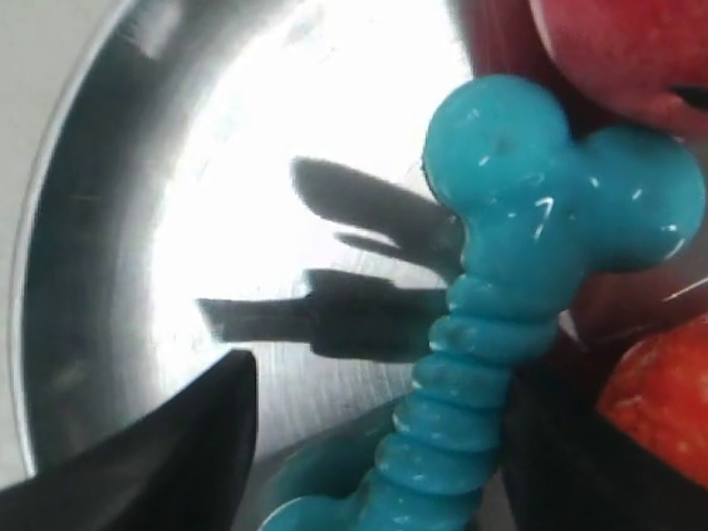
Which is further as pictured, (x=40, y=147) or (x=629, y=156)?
(x=40, y=147)

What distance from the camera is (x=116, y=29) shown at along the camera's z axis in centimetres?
13.9

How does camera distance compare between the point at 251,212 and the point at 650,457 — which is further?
the point at 251,212

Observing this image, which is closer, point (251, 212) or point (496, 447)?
point (496, 447)

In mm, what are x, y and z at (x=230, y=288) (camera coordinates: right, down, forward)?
(-30, 5, 150)

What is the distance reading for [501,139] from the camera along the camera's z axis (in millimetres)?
120

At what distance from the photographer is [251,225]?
148mm

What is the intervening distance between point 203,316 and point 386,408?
0.049 m

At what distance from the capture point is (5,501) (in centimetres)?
6.5

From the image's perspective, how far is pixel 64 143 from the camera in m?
0.144

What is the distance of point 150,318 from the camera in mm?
152

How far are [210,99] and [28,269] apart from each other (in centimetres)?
5.8

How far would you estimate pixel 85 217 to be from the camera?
14.7 centimetres

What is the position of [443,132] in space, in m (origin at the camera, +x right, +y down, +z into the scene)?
(0.019, -0.028, 0.127)

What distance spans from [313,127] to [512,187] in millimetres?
50

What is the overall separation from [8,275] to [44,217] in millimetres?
20

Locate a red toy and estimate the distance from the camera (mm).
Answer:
(635, 32), 91 mm

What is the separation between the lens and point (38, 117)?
149 millimetres
